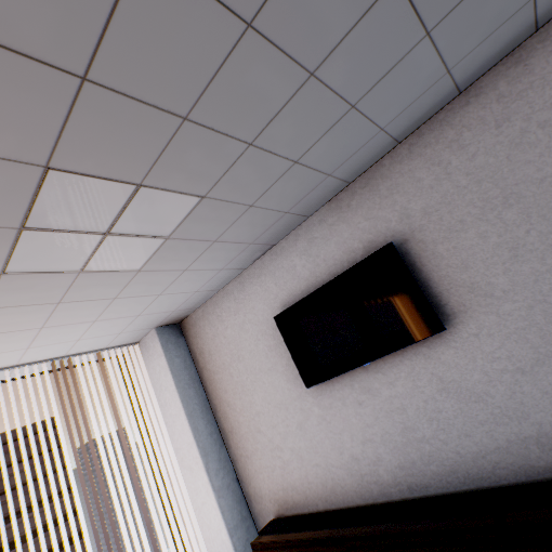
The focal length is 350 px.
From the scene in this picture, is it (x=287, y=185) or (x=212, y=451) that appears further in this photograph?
(x=212, y=451)

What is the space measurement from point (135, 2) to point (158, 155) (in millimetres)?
741

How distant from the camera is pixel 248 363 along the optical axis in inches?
160

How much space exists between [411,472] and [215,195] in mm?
2796

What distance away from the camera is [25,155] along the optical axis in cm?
149

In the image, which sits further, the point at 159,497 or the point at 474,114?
the point at 159,497

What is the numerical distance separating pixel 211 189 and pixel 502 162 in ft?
6.72

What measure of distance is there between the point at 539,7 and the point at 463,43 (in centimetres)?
49

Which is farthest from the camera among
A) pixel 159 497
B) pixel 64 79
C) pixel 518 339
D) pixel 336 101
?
pixel 159 497

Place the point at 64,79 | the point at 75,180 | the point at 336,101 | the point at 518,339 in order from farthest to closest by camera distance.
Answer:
1. the point at 518,339
2. the point at 336,101
3. the point at 75,180
4. the point at 64,79

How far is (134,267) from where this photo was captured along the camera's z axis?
2831 millimetres

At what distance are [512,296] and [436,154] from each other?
119 centimetres

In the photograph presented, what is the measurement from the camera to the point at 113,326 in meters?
3.79

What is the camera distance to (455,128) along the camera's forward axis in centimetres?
277

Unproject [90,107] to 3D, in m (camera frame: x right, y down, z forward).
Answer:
(-0.80, -0.72, 1.44)

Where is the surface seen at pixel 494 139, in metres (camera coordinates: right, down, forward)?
(1.53, -0.97, 2.62)

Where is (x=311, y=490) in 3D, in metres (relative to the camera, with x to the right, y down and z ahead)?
(0.35, 2.25, 3.60)

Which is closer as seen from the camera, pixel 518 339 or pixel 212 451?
pixel 518 339

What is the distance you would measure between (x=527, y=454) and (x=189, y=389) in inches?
135

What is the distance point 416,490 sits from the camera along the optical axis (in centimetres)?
298

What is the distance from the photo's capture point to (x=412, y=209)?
2952 mm

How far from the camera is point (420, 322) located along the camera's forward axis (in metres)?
2.86

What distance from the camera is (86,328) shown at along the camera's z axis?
3.50 metres
